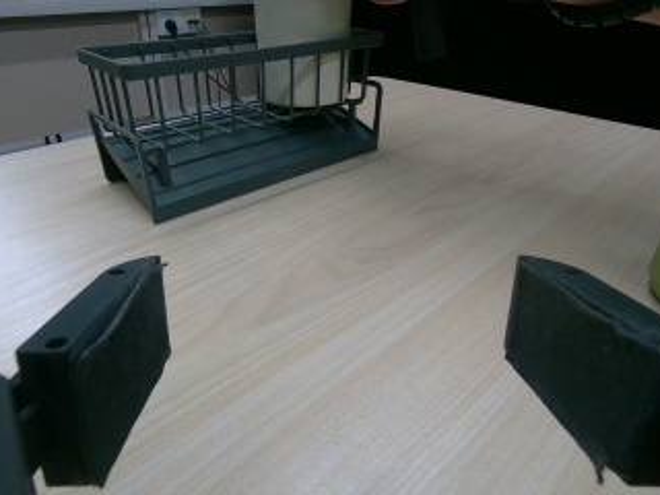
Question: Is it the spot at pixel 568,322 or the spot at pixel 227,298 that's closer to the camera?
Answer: the spot at pixel 568,322

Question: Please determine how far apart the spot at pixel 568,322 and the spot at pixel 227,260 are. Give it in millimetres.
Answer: 211 millimetres

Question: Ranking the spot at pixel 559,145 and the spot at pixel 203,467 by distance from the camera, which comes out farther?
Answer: the spot at pixel 559,145

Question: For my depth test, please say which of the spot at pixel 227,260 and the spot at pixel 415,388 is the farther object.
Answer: the spot at pixel 227,260

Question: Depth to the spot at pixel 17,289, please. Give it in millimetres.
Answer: 236 millimetres

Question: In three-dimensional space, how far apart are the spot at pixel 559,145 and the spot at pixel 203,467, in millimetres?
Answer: 451 millimetres

